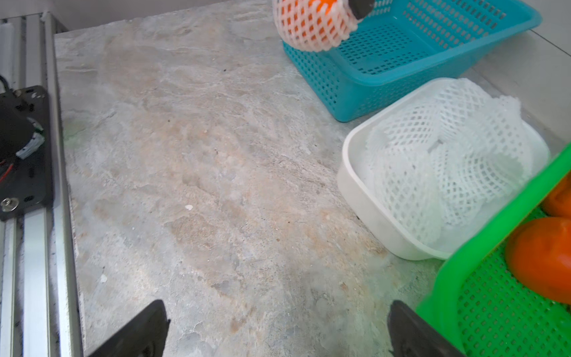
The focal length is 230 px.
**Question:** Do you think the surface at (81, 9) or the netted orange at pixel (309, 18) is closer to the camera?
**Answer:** netted orange at pixel (309, 18)

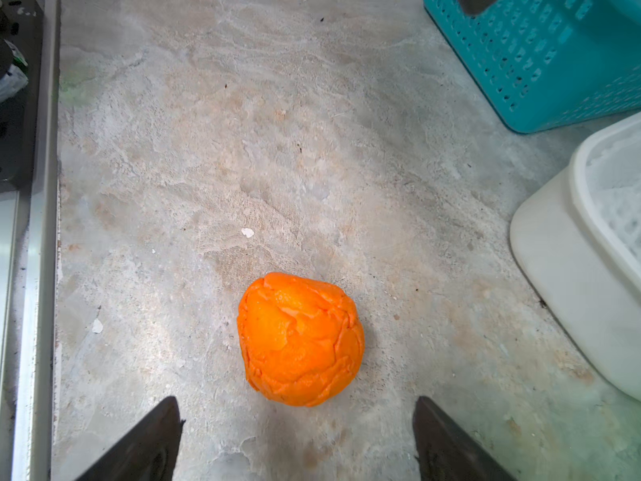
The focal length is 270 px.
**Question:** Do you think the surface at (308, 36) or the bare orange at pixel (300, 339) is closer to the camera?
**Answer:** bare orange at pixel (300, 339)

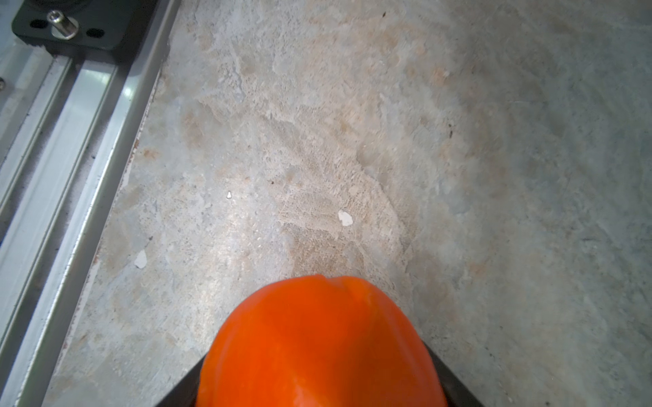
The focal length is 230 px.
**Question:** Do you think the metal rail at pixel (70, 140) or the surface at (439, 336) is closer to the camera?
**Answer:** surface at (439, 336)

